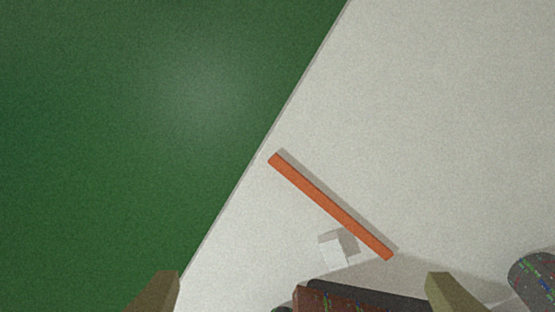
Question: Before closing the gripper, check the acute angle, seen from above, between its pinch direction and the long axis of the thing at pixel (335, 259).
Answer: 67 degrees

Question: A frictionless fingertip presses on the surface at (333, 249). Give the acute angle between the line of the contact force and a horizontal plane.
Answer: 90 degrees

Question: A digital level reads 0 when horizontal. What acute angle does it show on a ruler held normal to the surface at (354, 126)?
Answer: 90 degrees

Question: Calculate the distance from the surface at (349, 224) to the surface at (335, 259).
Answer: 6 cm

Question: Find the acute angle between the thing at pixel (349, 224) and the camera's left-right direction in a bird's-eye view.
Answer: 43 degrees

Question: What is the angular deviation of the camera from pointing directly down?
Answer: 24 degrees

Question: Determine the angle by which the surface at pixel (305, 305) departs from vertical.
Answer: 0 degrees

